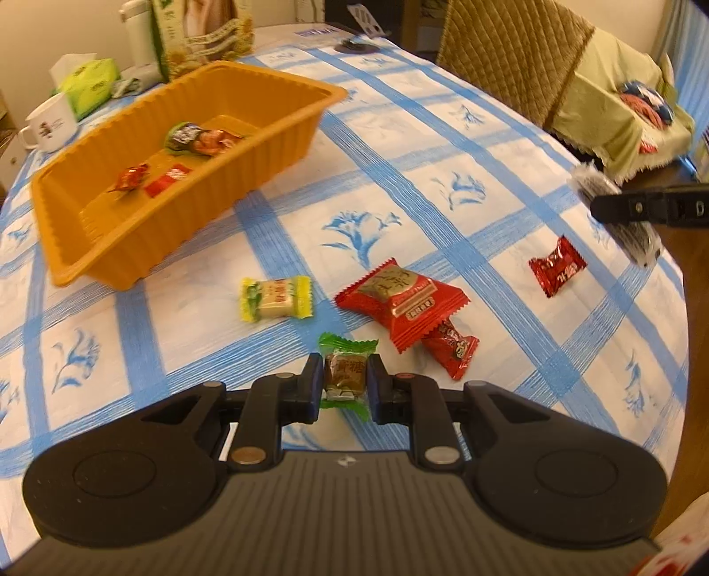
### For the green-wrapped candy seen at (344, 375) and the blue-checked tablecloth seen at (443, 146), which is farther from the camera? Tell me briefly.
I'd go with the blue-checked tablecloth.

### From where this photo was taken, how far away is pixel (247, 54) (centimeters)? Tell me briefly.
It's about 51.6 cm away.

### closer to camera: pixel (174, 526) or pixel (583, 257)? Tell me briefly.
pixel (174, 526)

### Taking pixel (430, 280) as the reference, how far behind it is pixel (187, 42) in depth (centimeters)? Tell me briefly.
Roughly 21.9 cm farther from the camera.

